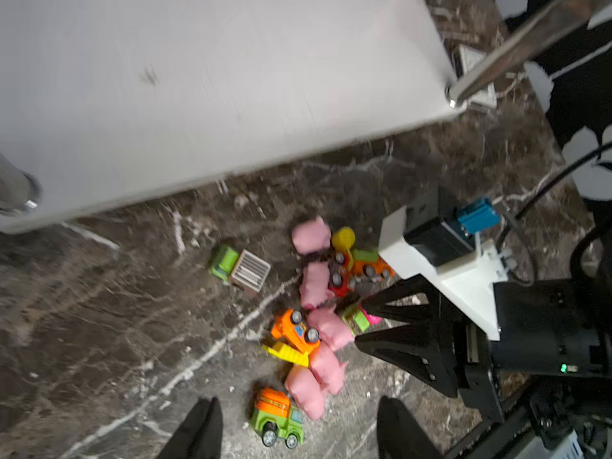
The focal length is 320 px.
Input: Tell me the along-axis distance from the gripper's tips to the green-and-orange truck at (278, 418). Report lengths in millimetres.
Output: Around 127 mm to go.
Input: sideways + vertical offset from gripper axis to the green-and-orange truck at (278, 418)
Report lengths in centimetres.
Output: Aligning the claw with the green-and-orange truck at (278, 418) in the tool frame takes 1.9 cm to the left and 18.7 cm down.
